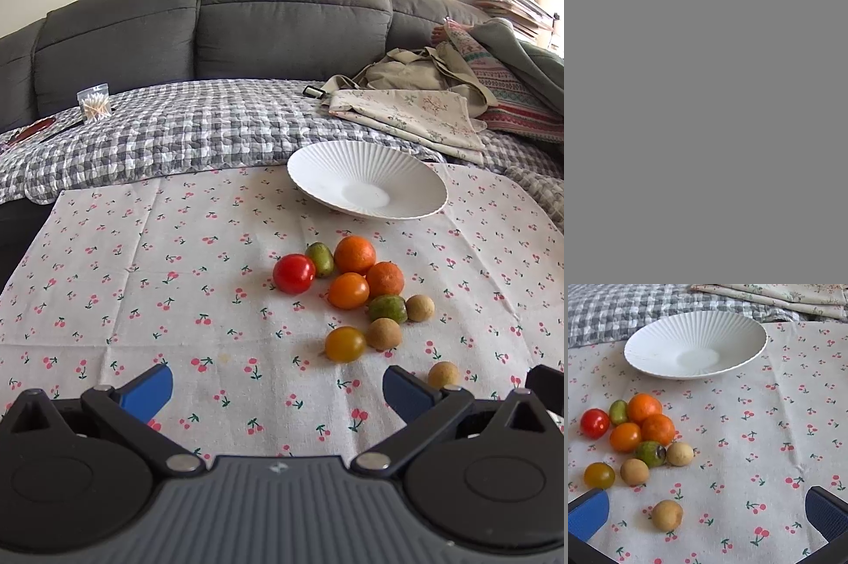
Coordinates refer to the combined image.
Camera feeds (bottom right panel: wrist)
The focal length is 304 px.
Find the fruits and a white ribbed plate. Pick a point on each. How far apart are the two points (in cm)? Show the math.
Fruits: pixel (637, 437), depth: about 32.9 cm
White ribbed plate: pixel (695, 348), depth: about 49.6 cm
Difference across the image: about 14.9 cm
Depth difference = 49.6 - 32.9 = 16.7 cm
Total distance = sqrt(difference across the image^2 + depth difference^2) = sqrt(14.9^2 + 16.7^2) = 22.4 cm
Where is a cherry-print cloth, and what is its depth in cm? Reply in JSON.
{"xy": [809, 421], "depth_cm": 34.7}
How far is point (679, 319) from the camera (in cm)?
51.9
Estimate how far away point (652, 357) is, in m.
0.46
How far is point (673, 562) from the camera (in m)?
0.23
